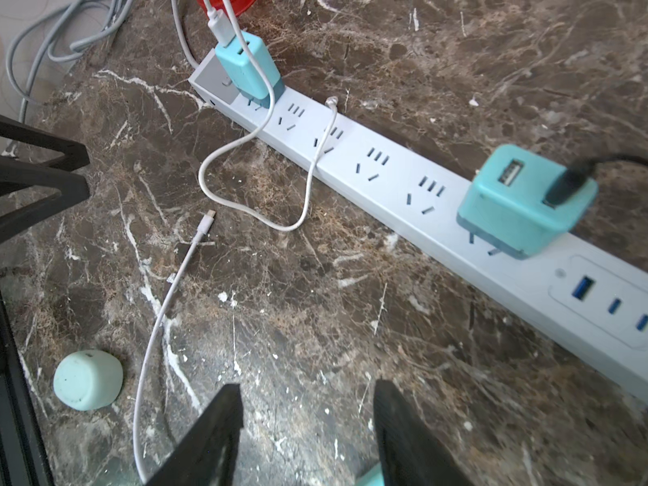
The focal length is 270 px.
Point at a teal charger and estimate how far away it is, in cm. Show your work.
Position in the image: (503, 213)
Opposite edges: (502, 250), (549, 159)
Apparent span = √((549 − 502)² + (250 − 159)²) = 102 px
Actual span ≈ 4.7 cm
Depth = focal length × actual span / apparent span = 270 × 4.7 / 102 = 12.4 cm
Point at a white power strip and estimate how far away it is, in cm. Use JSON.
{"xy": [606, 309], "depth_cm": 13.1}
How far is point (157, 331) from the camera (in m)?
0.250
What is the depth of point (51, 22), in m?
0.458
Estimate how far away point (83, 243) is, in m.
0.319
